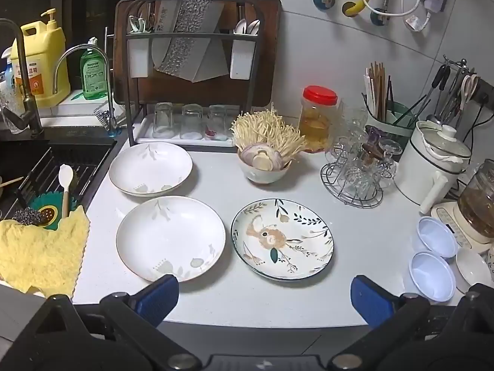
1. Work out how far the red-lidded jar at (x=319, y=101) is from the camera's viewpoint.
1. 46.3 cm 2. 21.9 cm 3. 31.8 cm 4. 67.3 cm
4
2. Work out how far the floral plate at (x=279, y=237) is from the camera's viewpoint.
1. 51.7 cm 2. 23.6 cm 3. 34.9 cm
1
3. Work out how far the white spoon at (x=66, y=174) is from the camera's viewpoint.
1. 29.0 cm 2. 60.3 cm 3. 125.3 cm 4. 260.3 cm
2
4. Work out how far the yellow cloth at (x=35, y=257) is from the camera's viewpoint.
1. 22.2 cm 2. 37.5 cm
2
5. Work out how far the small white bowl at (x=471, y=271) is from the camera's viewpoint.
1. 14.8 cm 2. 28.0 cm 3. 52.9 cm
3
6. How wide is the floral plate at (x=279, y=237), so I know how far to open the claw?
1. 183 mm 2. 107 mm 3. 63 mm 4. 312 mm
1
